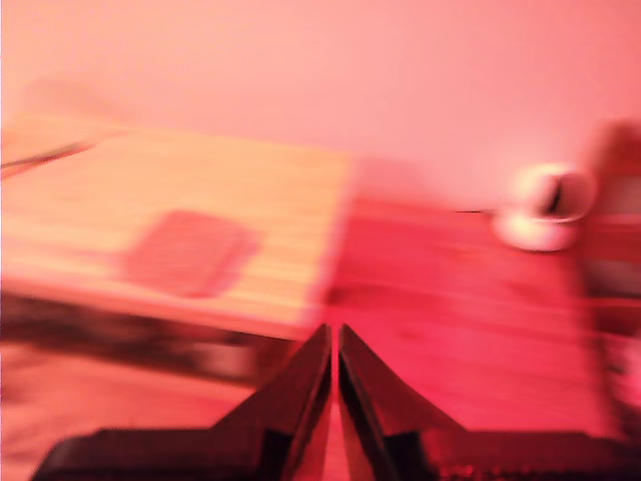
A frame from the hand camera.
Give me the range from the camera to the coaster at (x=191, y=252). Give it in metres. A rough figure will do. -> approximately 0.44 metres
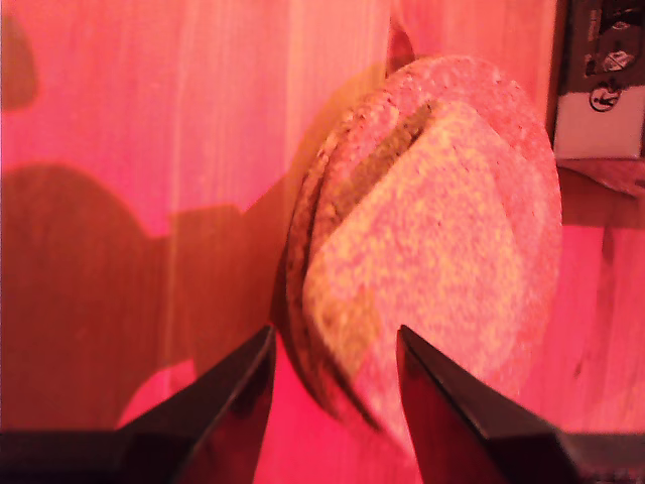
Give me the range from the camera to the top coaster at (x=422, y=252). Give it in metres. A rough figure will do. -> approximately 0.18 metres
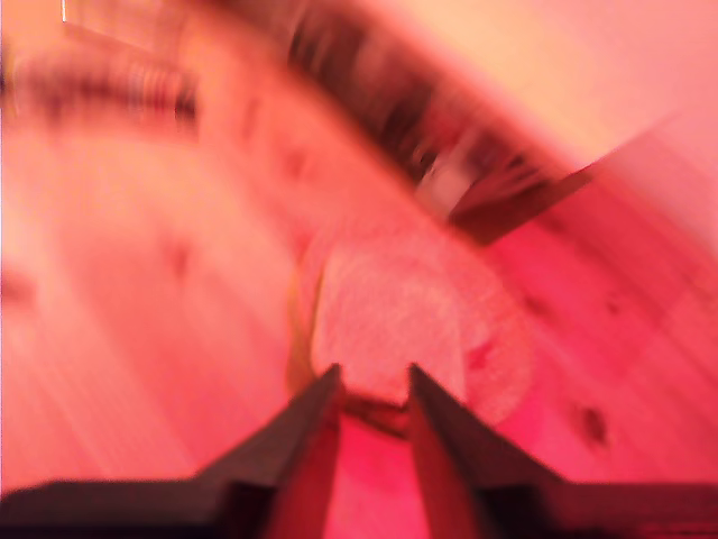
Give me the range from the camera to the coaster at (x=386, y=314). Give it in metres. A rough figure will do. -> approximately 0.33 metres
